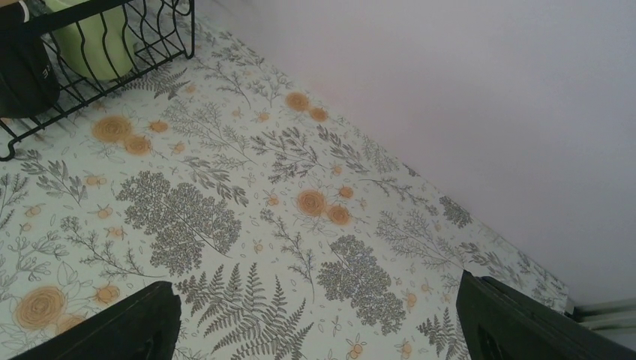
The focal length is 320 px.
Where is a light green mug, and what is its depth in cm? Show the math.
Pixel: (100, 65)
Edges: (66, 62), (133, 35)
Span in the image = sqrt((133 - 66)**2 + (62 - 35)**2) = 72 px
Actual span ~ 8.6 cm
Distance from the camera = focal length * actual span / span in the image = 320 * 8.6 / 72 = 38.2 cm
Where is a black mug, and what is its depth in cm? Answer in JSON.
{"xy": [29, 86], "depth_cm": 34.7}
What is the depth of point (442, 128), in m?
0.43
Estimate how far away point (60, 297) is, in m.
0.32
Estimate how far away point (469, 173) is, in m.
0.45
